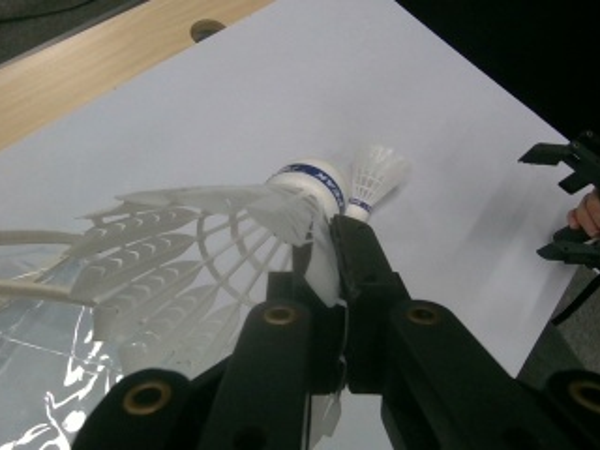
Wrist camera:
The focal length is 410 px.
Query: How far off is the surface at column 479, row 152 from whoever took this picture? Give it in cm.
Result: 50.5 cm.
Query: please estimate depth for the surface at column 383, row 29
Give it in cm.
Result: 55.6 cm.
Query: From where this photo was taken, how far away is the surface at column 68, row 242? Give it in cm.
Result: 34.4 cm.
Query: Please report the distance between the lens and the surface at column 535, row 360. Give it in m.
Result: 0.519 m.
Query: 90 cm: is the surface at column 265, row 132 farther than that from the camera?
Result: No.
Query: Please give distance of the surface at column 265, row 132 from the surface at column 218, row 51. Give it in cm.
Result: 12.0 cm.
